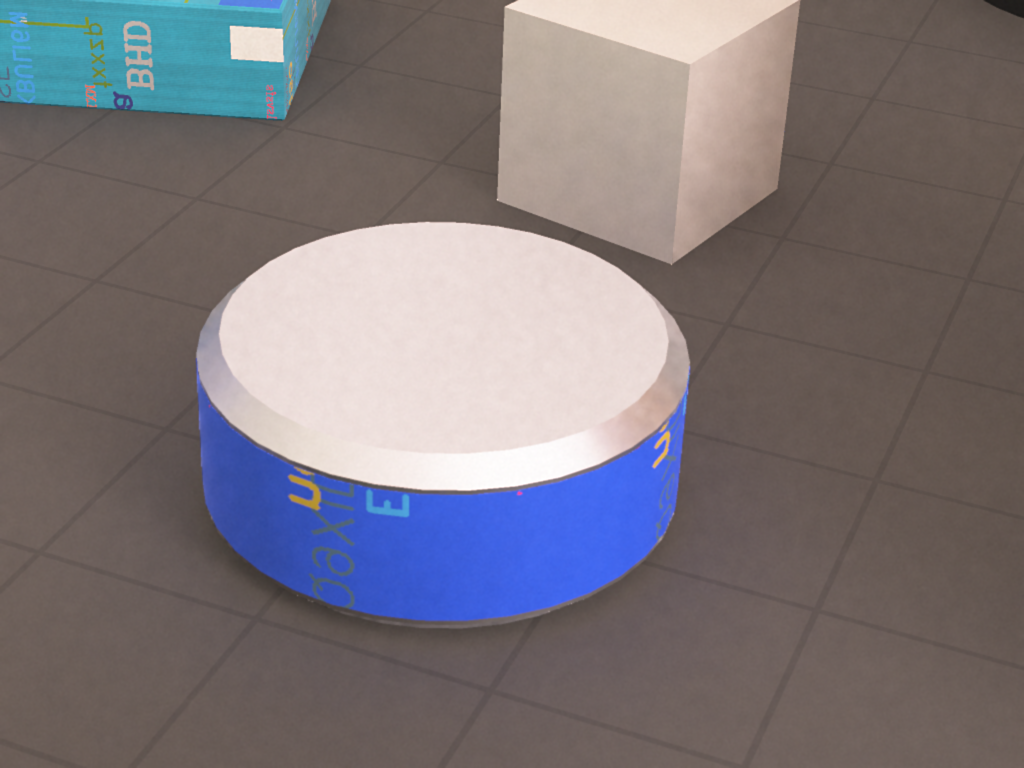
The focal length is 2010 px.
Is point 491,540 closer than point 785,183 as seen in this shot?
Yes

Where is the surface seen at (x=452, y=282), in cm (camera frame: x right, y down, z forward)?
(-1.1, -1.8, 35.9)

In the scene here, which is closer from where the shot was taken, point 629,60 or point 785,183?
point 629,60

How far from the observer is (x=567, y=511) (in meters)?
0.321

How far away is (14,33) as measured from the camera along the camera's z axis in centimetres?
48.5

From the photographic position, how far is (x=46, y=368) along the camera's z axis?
0.394 meters

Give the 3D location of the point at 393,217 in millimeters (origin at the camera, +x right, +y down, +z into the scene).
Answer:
(-27, -38, 453)

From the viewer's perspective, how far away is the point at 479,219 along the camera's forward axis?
0.454 meters

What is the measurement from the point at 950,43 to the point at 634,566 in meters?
0.264

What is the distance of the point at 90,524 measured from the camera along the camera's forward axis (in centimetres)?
35.2

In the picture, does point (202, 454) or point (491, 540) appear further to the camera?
point (202, 454)

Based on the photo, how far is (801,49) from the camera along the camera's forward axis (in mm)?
544

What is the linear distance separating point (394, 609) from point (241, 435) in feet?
0.123

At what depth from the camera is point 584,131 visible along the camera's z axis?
1.438ft

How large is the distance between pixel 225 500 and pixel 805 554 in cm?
10.1

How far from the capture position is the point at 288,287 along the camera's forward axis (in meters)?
0.355

